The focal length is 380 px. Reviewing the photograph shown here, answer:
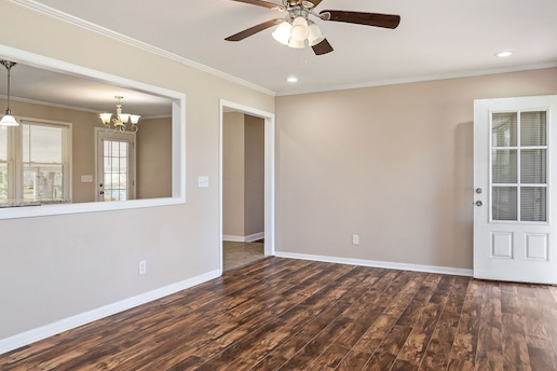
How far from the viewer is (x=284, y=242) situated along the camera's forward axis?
19.0ft

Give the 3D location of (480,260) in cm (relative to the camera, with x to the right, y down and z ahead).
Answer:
(232, 86, 428)

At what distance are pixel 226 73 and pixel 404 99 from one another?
90.0 inches

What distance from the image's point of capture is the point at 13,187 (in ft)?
20.6

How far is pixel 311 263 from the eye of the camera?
5.34 meters

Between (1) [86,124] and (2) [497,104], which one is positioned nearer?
(2) [497,104]

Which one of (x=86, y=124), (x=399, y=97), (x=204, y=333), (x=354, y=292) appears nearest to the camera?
(x=204, y=333)

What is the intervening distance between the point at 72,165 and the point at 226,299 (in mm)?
4740

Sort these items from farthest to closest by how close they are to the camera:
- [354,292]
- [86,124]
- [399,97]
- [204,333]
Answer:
[86,124] > [399,97] > [354,292] > [204,333]

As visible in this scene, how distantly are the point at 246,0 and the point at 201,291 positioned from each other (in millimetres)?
2960

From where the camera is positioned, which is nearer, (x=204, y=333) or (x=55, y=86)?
(x=204, y=333)

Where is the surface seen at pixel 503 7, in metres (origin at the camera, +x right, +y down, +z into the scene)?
(1.67, -1.33, 2.75)

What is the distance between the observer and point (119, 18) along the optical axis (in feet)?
10.3

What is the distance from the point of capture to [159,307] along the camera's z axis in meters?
3.65

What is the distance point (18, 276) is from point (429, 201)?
4.21m

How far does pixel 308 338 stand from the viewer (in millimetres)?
2884

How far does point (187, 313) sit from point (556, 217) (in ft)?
12.8

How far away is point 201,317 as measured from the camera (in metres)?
3.36

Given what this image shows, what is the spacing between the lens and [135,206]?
3.73m

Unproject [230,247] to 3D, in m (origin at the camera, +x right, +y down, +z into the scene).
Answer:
(-0.80, 1.05, 6.56)

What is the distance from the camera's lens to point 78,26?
3190mm

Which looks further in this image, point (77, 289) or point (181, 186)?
point (181, 186)

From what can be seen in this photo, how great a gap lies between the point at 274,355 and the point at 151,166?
6.47 m
